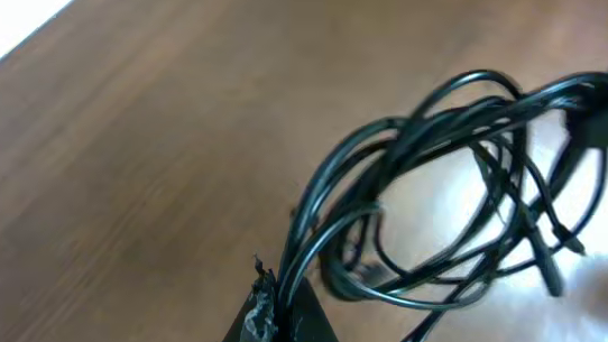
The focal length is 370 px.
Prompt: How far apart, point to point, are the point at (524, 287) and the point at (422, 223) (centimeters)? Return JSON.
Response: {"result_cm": 11.7}

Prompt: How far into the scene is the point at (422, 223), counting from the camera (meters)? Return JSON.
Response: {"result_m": 0.379}

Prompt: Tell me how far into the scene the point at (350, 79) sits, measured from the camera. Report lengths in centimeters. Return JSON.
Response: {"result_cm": 42.4}

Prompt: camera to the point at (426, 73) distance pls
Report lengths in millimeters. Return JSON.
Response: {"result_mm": 438}

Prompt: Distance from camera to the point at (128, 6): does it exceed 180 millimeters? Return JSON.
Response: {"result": true}

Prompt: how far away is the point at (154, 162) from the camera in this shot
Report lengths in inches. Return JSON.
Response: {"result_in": 14.4}

